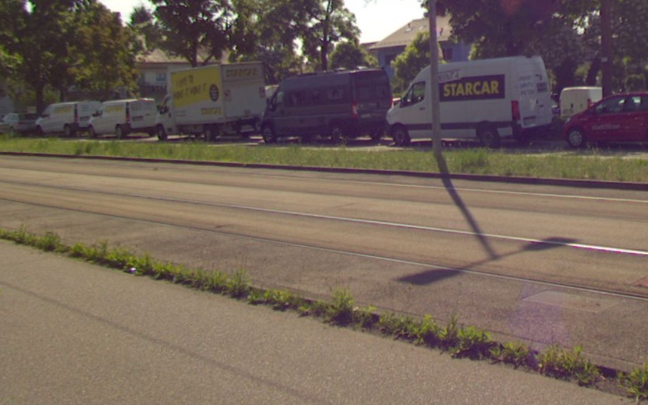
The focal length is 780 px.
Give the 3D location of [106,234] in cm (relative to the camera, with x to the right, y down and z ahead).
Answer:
(-266, 36, 1035)

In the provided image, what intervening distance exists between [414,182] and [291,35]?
20.1 meters

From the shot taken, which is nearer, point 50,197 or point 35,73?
point 50,197

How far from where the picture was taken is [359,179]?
1503 cm

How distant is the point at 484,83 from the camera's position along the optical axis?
73.8 feet

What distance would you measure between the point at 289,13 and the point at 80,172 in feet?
39.5

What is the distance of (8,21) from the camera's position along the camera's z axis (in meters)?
51.1

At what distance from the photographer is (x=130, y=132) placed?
40.4 meters

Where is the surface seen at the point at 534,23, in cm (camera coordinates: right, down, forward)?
(713, -588, 2539)

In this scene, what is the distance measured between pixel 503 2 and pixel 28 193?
595 inches

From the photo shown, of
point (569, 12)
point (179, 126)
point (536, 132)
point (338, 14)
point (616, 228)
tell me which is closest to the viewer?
point (616, 228)

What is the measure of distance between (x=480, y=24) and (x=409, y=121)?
396 centimetres

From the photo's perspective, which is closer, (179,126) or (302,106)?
(302,106)

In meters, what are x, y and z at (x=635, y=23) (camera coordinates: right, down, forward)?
(18.72, -10.33, 43.99)

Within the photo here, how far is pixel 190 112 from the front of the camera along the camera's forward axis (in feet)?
115

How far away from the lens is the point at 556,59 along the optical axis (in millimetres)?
45266

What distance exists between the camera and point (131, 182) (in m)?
17.9

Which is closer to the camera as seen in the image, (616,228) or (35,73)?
(616,228)

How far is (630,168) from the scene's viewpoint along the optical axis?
1205cm

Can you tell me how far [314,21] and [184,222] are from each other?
22439 mm

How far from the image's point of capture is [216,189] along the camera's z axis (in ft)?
50.2

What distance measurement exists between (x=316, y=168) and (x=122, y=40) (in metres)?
33.3

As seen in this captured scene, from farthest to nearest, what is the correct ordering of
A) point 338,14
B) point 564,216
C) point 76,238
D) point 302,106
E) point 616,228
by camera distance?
point 338,14
point 302,106
point 76,238
point 564,216
point 616,228
